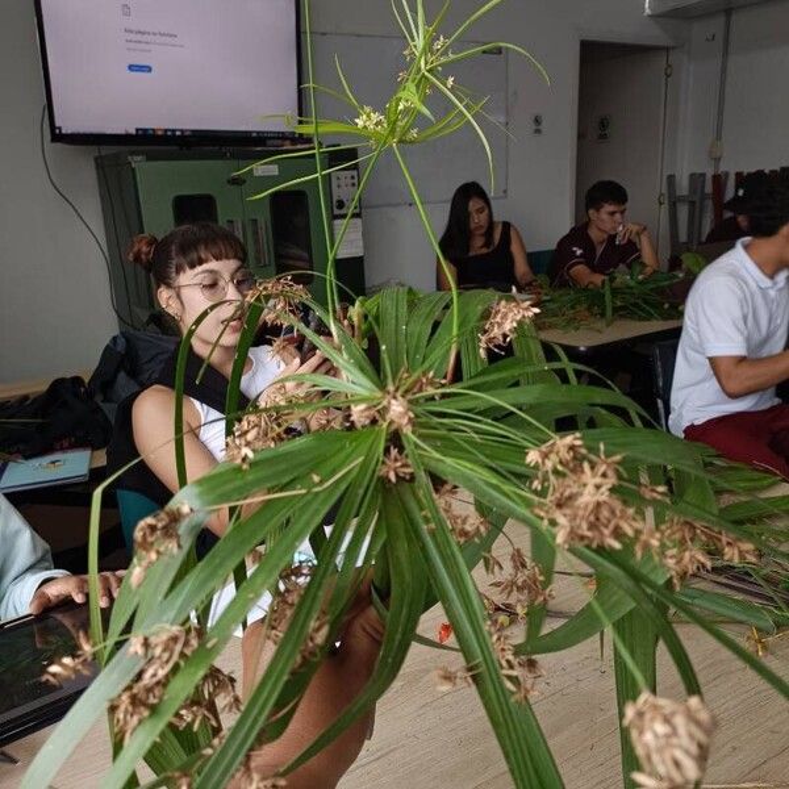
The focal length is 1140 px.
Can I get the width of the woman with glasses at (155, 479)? 0.40 m
